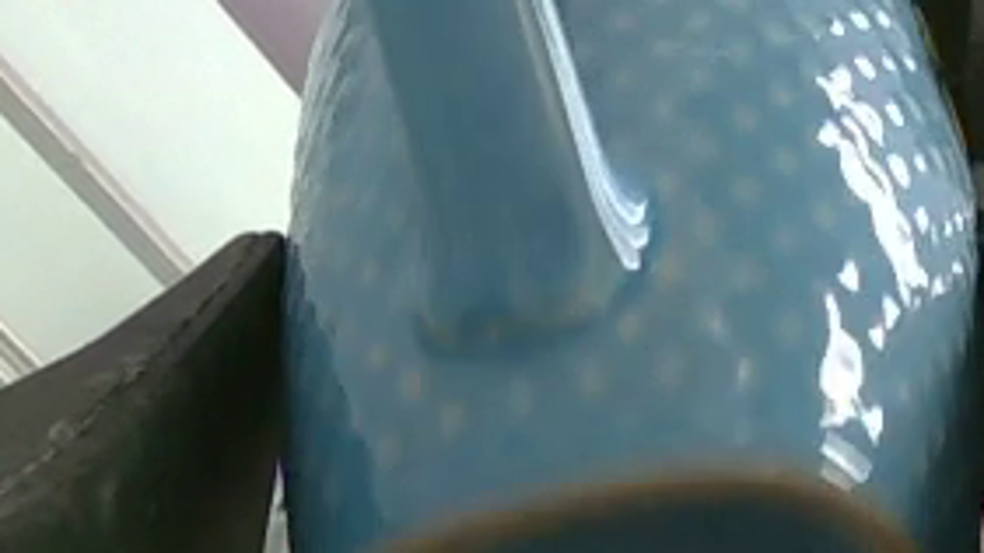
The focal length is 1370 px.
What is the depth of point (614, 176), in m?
0.113
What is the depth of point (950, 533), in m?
0.114
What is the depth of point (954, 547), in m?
0.114
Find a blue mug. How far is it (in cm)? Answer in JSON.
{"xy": [632, 379], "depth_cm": 10.4}
